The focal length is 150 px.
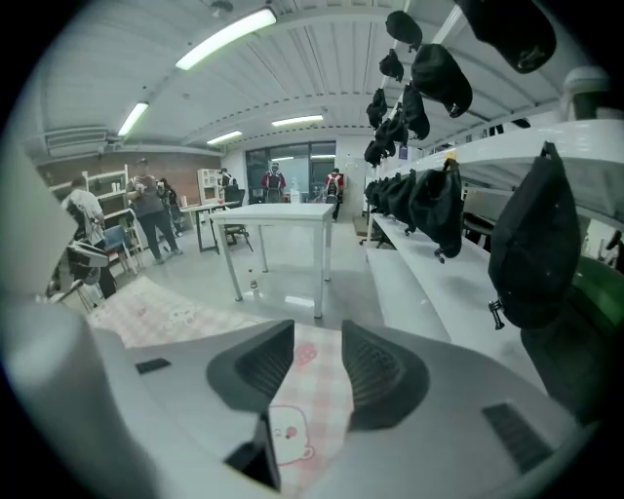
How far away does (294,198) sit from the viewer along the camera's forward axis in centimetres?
475.0

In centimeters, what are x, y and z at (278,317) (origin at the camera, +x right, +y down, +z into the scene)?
(-29.9, 54.0, 102.2)

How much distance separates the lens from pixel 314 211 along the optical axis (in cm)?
83.4

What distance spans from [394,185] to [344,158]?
4.074 meters

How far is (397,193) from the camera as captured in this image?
0.542m

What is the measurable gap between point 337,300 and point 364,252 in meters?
1.100

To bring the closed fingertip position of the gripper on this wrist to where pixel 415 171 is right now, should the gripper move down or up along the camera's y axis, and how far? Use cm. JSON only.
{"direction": "up", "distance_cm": 36.1}

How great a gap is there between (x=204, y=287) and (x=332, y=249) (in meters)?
1.779

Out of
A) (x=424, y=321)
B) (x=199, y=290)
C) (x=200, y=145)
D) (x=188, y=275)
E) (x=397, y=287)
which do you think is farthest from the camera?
(x=200, y=145)

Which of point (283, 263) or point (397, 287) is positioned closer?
point (397, 287)

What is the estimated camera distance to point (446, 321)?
0.286 metres

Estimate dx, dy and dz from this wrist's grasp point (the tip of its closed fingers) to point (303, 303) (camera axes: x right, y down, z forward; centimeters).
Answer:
(-11.1, 43.0, 106.5)

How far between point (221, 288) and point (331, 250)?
1533 mm

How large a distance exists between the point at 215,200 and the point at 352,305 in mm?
5718

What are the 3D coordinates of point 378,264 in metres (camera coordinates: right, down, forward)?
(0.610, 0.186, 1.394)

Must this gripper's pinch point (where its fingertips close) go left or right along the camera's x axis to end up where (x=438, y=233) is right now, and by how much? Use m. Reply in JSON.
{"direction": "right", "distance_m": 0.303}

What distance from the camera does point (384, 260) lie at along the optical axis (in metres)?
1.474

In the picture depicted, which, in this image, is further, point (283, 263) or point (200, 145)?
point (200, 145)

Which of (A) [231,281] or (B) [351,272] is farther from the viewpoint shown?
(B) [351,272]

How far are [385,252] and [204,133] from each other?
5.199 metres

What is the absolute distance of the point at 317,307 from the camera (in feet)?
3.229

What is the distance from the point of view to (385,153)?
1015 millimetres

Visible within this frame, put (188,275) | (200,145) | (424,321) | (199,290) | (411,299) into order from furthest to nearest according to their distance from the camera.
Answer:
(200,145), (188,275), (199,290), (411,299), (424,321)

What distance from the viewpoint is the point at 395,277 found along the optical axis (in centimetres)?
117.9

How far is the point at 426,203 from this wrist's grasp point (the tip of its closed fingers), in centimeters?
39.1

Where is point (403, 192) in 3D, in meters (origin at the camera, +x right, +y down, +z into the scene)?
(0.335, -0.210, 0.508)

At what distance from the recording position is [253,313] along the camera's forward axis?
1.043 meters
